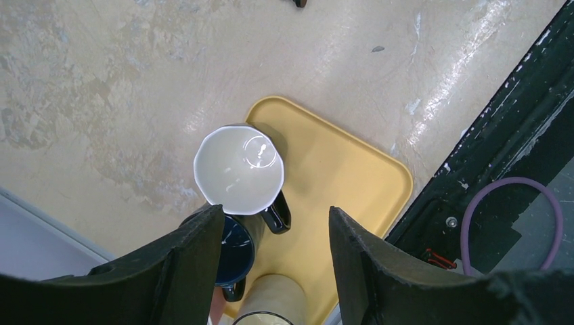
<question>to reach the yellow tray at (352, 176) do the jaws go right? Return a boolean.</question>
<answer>true</answer>
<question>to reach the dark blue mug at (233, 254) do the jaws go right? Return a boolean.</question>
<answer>false</answer>
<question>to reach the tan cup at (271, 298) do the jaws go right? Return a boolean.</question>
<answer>false</answer>
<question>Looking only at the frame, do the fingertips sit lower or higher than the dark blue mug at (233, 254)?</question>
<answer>higher</answer>
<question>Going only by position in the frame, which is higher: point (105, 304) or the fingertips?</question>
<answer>the fingertips</answer>
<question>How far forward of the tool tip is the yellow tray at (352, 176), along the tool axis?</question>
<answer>151 millimeters</answer>
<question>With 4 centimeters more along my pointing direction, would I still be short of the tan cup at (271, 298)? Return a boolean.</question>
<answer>false</answer>
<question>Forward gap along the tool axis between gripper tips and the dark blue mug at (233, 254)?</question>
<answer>69 millimeters</answer>
